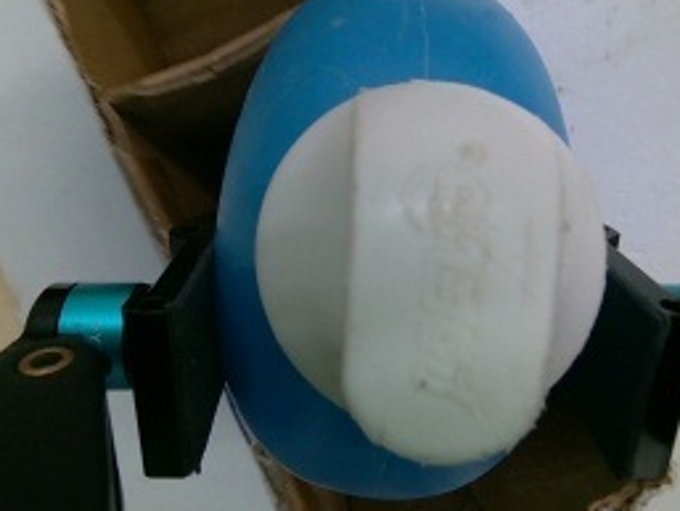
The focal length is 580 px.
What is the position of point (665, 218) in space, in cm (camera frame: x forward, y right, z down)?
(31.1, 17.7, -2.0)

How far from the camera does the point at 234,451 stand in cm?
31.2

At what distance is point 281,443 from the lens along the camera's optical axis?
0.300ft

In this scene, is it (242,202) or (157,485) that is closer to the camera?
(242,202)

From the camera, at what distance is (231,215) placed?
0.292ft

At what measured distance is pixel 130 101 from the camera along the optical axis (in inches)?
5.52

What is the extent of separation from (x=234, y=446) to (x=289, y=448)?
238 millimetres

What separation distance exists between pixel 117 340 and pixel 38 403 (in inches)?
0.72

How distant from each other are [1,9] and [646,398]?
13.78 inches

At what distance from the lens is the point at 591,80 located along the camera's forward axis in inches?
12.07

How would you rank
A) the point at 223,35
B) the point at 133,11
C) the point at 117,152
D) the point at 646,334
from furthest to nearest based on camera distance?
the point at 223,35 > the point at 133,11 > the point at 117,152 > the point at 646,334

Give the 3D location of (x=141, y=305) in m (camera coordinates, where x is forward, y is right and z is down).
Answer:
(0.078, -0.027, 0.007)

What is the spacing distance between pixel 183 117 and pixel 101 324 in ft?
0.378

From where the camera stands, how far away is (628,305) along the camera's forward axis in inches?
3.26

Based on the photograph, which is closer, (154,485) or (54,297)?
(54,297)

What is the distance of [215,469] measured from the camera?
1.027 feet

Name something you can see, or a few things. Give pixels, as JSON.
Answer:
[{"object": "white flip cap", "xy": [429, 268]}]

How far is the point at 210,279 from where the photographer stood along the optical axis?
0.300ft
